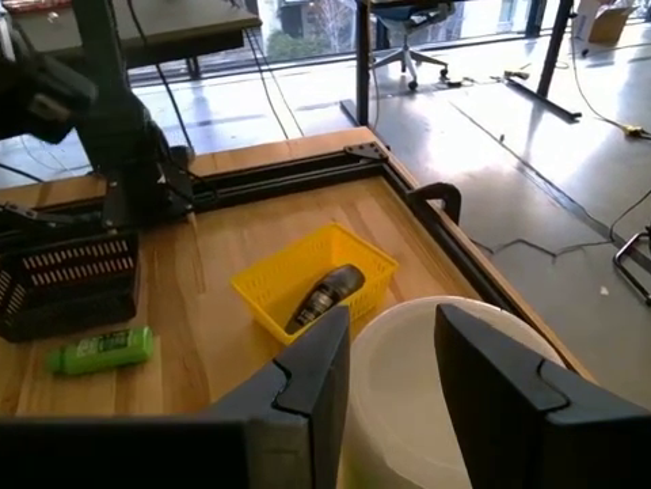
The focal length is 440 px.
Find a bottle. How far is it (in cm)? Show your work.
Pixel: (118, 348)
Edges: (46, 363), (153, 341)
Apparent size = sqrt((153 - 46)**2 + (363 - 341)**2) = 109 px
Actual size ~ 10.6 cm
Distance from the camera = focal length * actual size / apparent size = 440 * 10.6 / 109 = 42.8 cm
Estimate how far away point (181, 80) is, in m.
3.550
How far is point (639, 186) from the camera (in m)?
2.386
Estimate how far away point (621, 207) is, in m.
2.233
